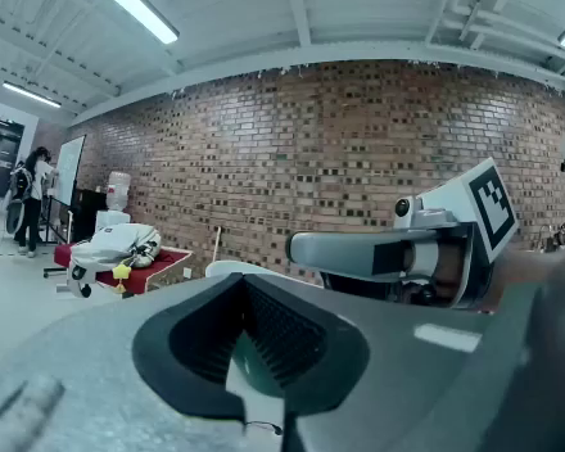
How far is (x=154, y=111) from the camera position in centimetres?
174.1

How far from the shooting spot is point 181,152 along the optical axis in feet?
5.500

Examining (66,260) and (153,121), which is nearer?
(66,260)

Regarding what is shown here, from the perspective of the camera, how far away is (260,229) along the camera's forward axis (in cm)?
156.0

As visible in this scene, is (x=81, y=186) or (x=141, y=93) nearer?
(x=141, y=93)

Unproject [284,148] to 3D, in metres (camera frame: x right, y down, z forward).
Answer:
(0.031, -0.615, 1.479)

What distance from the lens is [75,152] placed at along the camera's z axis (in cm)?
136.8

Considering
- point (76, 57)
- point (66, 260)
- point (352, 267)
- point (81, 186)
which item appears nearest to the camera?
point (352, 267)

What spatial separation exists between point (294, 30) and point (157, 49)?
5.124 ft

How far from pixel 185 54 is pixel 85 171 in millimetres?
2577

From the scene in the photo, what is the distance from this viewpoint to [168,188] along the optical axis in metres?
1.730

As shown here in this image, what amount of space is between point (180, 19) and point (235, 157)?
5.131ft

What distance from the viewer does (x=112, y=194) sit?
1.538 metres

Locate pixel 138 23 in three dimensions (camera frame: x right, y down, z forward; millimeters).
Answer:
(-1384, -2013, 917)

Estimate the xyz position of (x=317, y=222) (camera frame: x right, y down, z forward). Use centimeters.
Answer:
(26.0, -2.0, 146.7)

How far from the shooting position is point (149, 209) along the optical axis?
5.904ft

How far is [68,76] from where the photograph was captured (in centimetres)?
126.0

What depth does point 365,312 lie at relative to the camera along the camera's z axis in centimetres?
8.0

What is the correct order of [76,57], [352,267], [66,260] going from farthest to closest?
[76,57], [66,260], [352,267]

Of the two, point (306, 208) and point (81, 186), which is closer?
point (306, 208)

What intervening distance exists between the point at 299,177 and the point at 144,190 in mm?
1710

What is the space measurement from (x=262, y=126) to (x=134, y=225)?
125.6cm

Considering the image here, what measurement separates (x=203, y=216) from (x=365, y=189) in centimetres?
134.9
